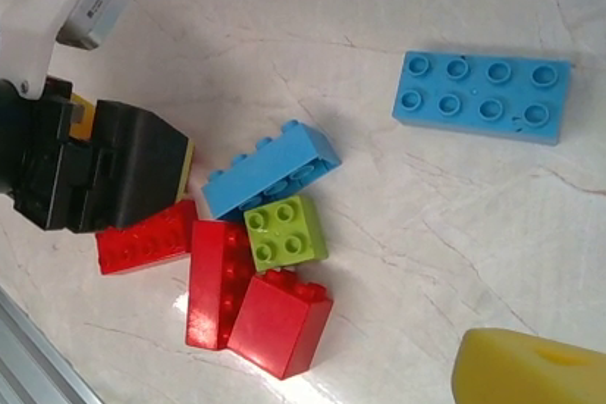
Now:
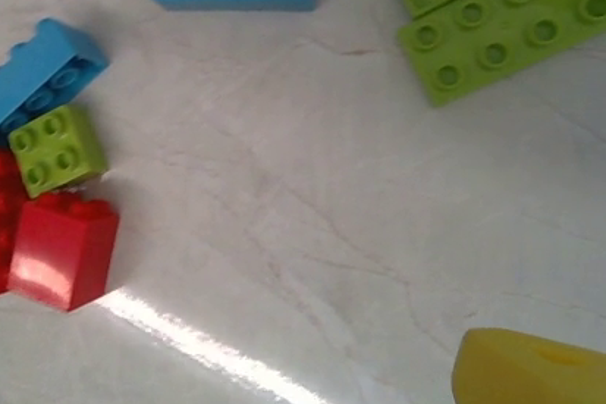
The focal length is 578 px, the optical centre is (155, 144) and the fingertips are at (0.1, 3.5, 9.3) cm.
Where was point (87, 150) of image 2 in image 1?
[312, 238]
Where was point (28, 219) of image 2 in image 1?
[254, 290]
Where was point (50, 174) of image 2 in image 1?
[277, 253]
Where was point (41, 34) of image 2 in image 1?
[288, 134]
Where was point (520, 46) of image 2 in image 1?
out of view
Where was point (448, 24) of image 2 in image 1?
out of view
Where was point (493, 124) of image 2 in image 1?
out of view
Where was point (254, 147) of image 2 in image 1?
[478, 264]
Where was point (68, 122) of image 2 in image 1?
[300, 211]
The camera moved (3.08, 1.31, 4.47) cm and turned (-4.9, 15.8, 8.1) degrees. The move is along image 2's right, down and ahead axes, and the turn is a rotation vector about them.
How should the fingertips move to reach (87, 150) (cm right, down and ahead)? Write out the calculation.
Match in image 1: (312, 238)
Lens distortion: small
Corrected for the turn = (312, 238) rotated by (4.9, -15.8, -8.1) degrees = (156, 174)
Disparity in x = 156 - 87 = 69 px
Pixels from centre = 156 - 155 = 1 px
Depth = (focal length × move right - pixels from centre × move ahead) / disparity = (578 × 3.08 - 1 × 4.47) / 69 = (1780.24 - 4.47) / 69 = 1775.77 / 69 = 25.7 cm
Right of the camera = (x - centre x) × depth / focal length = (87 - 155) × 25.7 / 578 = -3.0 cm
Down from the camera = (y - centre y) × depth / focal length = (150 - 144) × 25.7 / 578 = 0.3 cm
From the fingertips = (right, down, depth) - fingertips = (-3.0, 0.3, 25.7) - (0.1, 3.5, 9.3) = (-3.1, -3.2, 16.4) cm
Between the fingers? no
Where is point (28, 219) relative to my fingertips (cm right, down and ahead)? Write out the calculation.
Match in image 1: (254, 290)
Lens distortion: small
Corrected for the turn = (254, 290) rotated by (4.9, -15.8, -8.1) degrees = (109, 233)
Disparity in x = 109 - 28 = 81 px
Pixels from centre = 109 - 155 = -46 px
Depth = (focal length × move right - pixels from centre × move ahead) / disparity = (578 × 3.08 - (-46) × 4.47) / 81 = (1780.24 - (-205.62)) / 81 = 1985.86 / 81 = 24.5 cm
Right of the camera = (x - centre x) × depth / focal length = (28 - 155) × 24.5 / 578 = -5.4 cm
Down from the camera = (y - centre y) × depth / focal length = (219 - 144) × 24.5 / 578 = 3.2 cm
From the fingertips = (right, down, depth) - fingertips = (-5.4, 3.2, 24.5) - (0.1, 3.5, 9.3) = (-5.5, -0.3, 15.2) cm
Between the fingers? no
